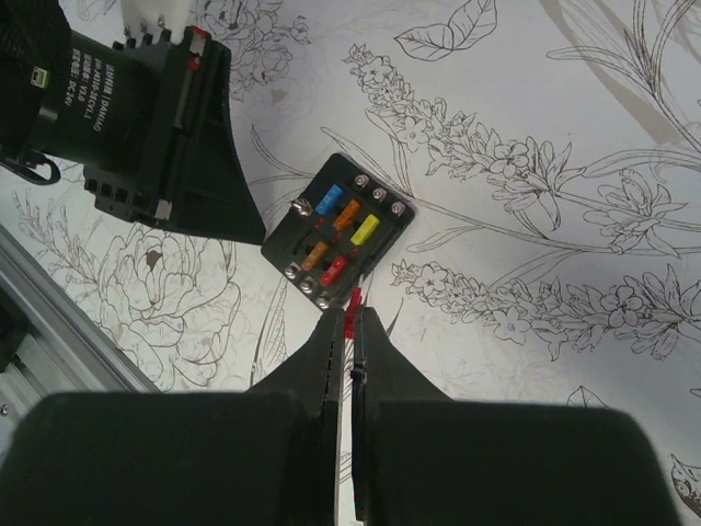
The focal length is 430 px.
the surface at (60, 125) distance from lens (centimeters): 18.0
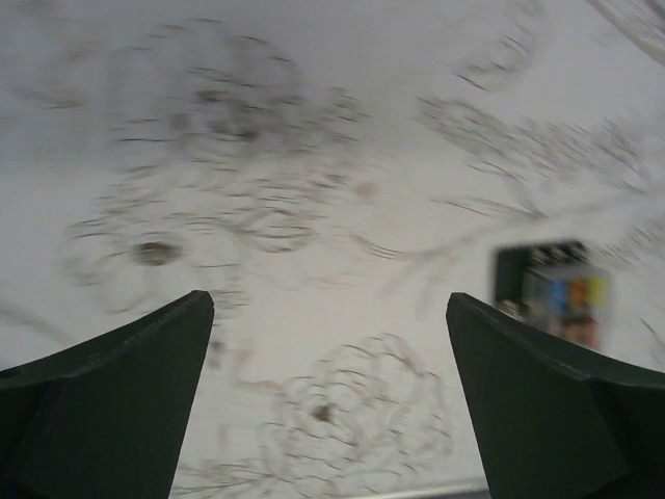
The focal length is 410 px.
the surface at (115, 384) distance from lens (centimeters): 8.7
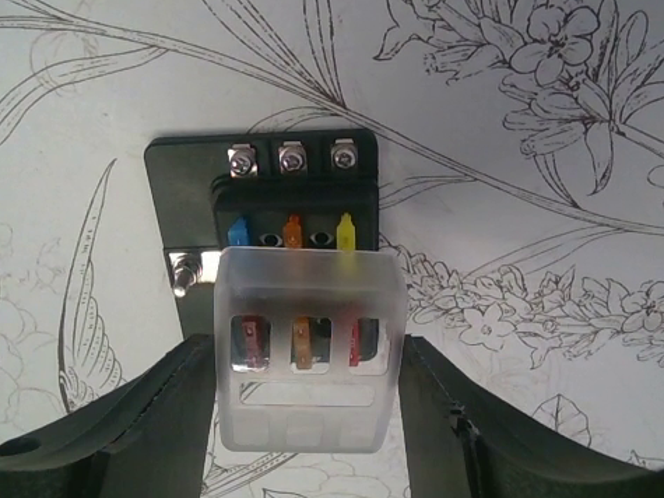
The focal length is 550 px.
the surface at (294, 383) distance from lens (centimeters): 14.7
